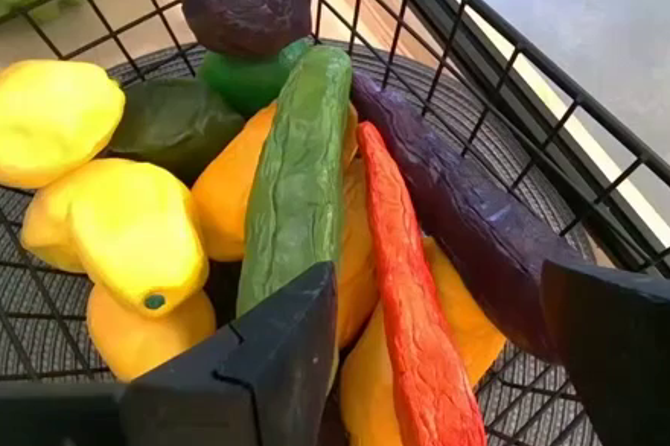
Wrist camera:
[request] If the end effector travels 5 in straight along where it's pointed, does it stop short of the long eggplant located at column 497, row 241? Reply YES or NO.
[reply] NO
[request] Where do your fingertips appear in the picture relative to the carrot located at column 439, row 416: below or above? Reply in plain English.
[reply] In the picture, the fingertips are above the carrot located at column 439, row 416.
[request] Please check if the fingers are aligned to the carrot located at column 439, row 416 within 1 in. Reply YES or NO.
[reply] NO
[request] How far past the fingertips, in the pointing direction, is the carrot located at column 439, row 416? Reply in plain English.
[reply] Around 1.1 in to go.
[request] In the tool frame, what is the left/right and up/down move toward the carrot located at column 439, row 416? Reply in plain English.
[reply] To line the gripper up with the carrot located at column 439, row 416 in its own frame, it should move 0.1 in right and 2.6 in down.
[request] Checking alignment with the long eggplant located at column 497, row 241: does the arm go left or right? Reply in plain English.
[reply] My answer: right.
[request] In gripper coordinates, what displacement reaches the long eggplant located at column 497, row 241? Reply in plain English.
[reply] Go 1.1 in right, 1.2 in down and 3.3 in forward.
